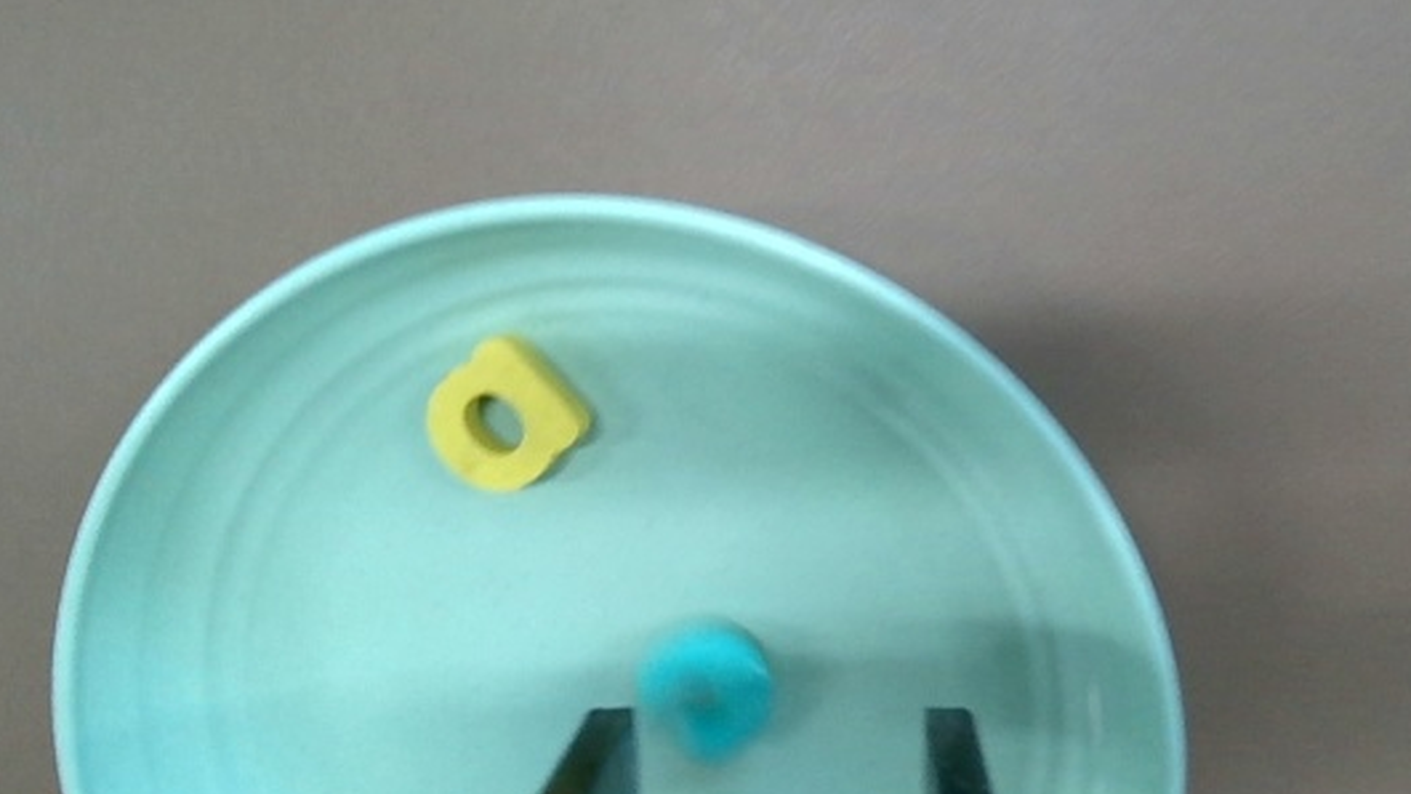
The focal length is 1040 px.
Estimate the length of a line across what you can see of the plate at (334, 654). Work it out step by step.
Real size ≈ 18.4 cm
Edge pixels: (65, 599), (1154, 599)
Size in the image = 1154 − 65 = 1089 px
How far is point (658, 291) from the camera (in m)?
0.175
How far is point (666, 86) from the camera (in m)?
0.182
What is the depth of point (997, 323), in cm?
18.4
